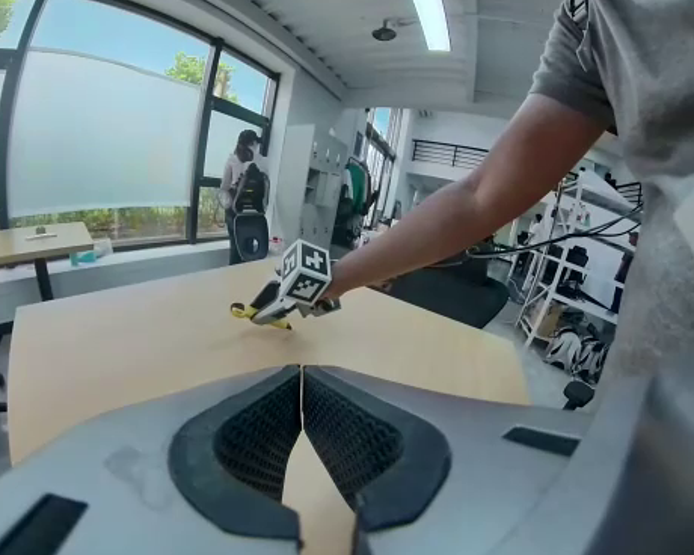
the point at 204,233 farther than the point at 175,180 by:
0.48 m
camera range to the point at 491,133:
4.03 m
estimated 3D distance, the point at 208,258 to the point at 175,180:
0.85 m
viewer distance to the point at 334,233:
3.86 m
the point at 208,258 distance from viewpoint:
2.06 m
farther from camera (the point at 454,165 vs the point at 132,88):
the point at 454,165
